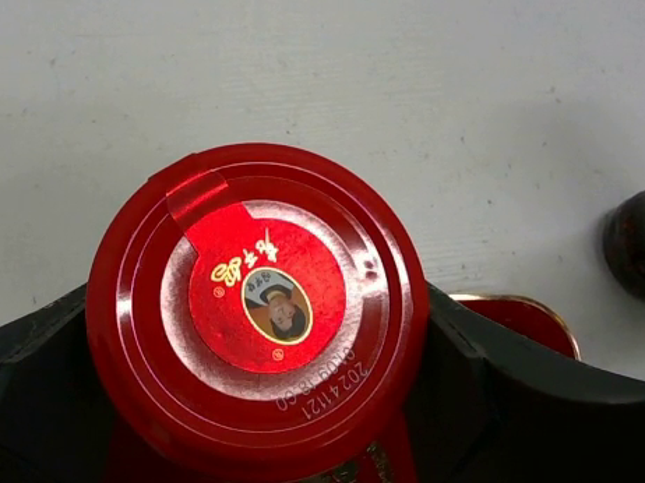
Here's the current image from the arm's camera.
If you stretched a string from the point at (x=14, y=427) straight to the point at (x=18, y=122), how long would it be in inches? 9.3 in.
Along the viewing direction, how far away is the point at (x=466, y=455) in inches? 3.6 in.
Could you estimate how far the point at (x=471, y=256) is from the camera in inches? 11.8 in.
The point at (x=14, y=427) is how far from the camera in inches? 3.1 in.
Which is at less depth: the point at (x=18, y=122) or the point at (x=279, y=334)? The point at (x=279, y=334).
